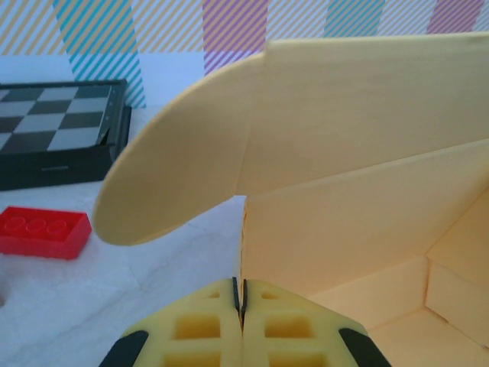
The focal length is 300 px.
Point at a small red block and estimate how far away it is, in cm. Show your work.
Position in the image: (31, 232)
Opposite edges: (43, 256), (46, 209)
Apparent size = √((46 - 43)² + (256 - 209)²) = 47 px
True size ≈ 3.6 cm
Distance = focal length · true size / apparent size = 300 · 3.6 / 47 = 23.0 cm
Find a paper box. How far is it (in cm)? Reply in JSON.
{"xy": [322, 120], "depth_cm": 7.1}
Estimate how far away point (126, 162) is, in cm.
6.2
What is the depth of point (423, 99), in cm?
7.9
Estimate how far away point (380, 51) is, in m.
0.064
